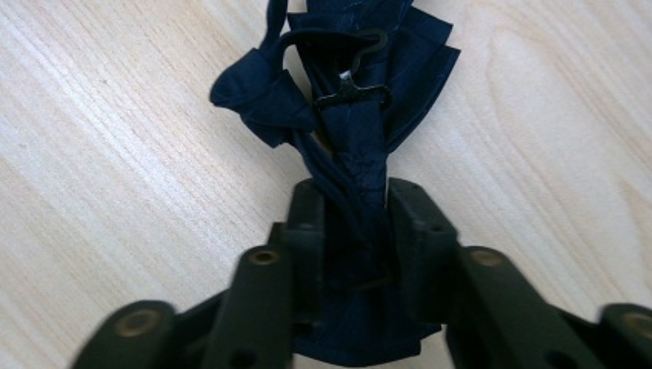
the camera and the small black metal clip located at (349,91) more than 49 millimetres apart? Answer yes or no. yes
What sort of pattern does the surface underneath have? A pale wood grain
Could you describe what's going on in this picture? A black two-jaw gripper is closed around a bunched piece of dark navy fabric that has a strap and a dark buckle or clip on it. The fabric is lying on a pale surface with a wood-like grain.
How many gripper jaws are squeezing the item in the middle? Two jaws are squeezing it.
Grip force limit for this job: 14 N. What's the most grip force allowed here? 14 N
